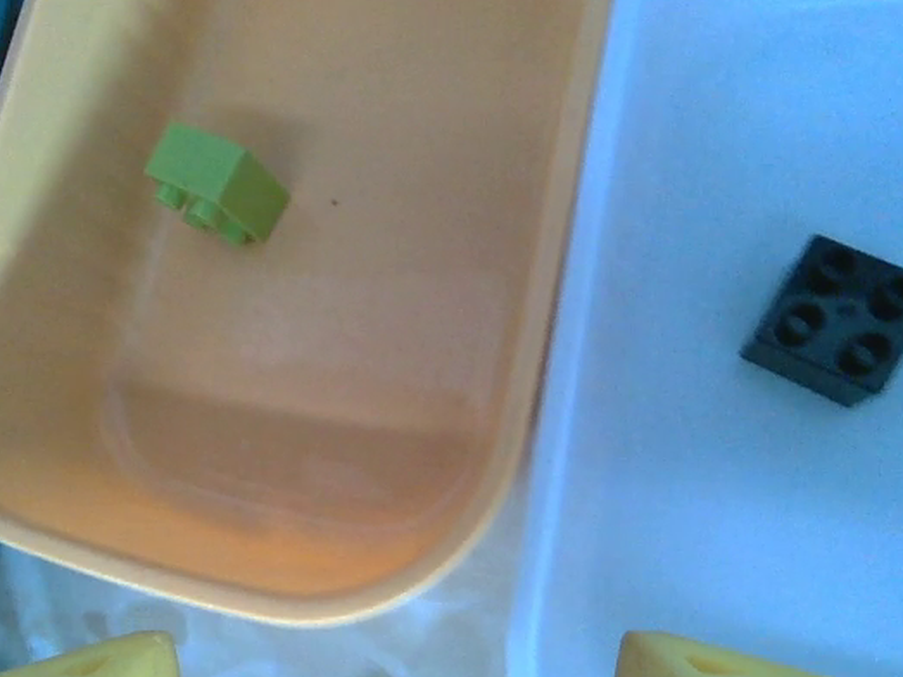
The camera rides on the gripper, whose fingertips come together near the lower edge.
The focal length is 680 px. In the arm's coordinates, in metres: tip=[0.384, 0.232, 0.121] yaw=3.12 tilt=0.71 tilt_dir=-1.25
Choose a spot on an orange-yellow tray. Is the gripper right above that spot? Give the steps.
Orange-yellow tray: at (239, 589)
Spot straight below the gripper: (500, 608)
Gap right in the picture ≈ -0.048 m
Gap up in the picture ≈ 0.008 m
Picture right, in the arm's axes = (cos(yaw), sin(yaw)) = (cos(3.12), sin(3.12)) = (-1.000, 0.022)
Picture up, in the arm's axes = (-sin(yaw), cos(yaw)) = (-0.022, -1.000)
Move = gap right × picture right + gap up × picture up = -0.048 × (-1.000, 0.022) + 0.008 × (-0.022, -1.000) = (0.048, -0.009) m
Goal = tip + move = (0.384, 0.232) + (0.048, -0.009) = (0.432, 0.223) m
Distance to move = √(0.048² + (-0.009)²) = 0.049 m
Lined up (within 0.02 m)? 0.049 ≥ 0.02, so no
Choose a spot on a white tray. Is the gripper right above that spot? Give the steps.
White tray: at (707, 558)
Spot straight below the gripper: (500, 608)
Gap right in the picture ≈ 0.057 m
Gap up in the picture ≈ 0.014 m
Picture right, in the arm's axes = (cos(yaw), sin(yaw)) = (cos(3.12), sin(3.12)) = (-1.000, 0.022)
Picture up, in the arm's axes = (-sin(yaw), cos(yaw)) = (-0.022, -1.000)
Move = gap right × picture right + gap up × picture up = 0.057 × (-1.000, 0.022) + 0.014 × (-0.022, -1.000) = (-0.057, -0.013) m
Goal = tip + move = (0.384, 0.232) + (-0.057, -0.013) = (0.327, 0.219) m
Distance to move = √((-0.057)² + (-0.013)²) = 0.058 m
Lined up (within 0.02 m)? 0.058 ≥ 0.02, so no
